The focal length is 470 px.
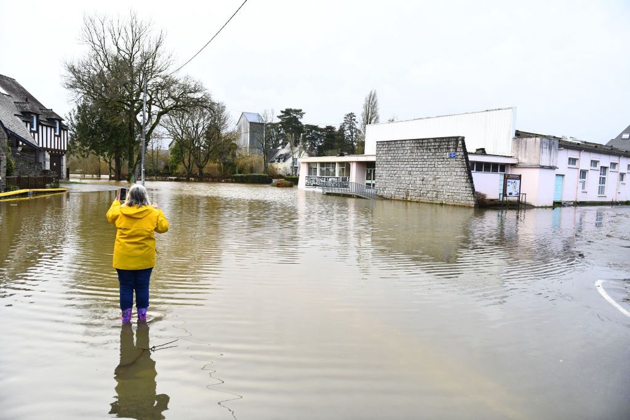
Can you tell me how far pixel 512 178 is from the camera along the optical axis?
29.0 m

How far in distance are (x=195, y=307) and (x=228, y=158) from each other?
64450 millimetres

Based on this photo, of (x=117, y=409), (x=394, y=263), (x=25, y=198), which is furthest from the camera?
(x=25, y=198)

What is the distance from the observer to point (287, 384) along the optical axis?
12.6ft

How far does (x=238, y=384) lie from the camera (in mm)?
3809

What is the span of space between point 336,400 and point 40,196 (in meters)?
25.3

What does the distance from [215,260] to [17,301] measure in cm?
357

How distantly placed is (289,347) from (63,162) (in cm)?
4939

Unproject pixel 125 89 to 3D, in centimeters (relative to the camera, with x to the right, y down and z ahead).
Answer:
(-1583, -1006, 3916)

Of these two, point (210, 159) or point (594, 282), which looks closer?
point (594, 282)

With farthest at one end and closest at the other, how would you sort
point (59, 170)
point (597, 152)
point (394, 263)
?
point (59, 170) → point (597, 152) → point (394, 263)

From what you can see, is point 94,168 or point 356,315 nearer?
point 356,315

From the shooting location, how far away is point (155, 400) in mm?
3545

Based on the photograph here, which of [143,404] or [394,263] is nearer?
[143,404]

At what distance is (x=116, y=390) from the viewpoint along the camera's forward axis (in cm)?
365

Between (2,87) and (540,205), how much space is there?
138 feet

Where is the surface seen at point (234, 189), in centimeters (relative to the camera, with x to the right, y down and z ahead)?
(-759, -191, 4406)

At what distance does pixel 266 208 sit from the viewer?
2211 cm

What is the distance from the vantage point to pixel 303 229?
47.5 ft

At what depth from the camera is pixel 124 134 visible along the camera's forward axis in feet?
161

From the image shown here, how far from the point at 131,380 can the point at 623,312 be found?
20.8 feet

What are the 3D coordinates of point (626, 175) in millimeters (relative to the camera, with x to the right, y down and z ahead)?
(26080, -2889, 39375)

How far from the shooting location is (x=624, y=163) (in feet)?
127
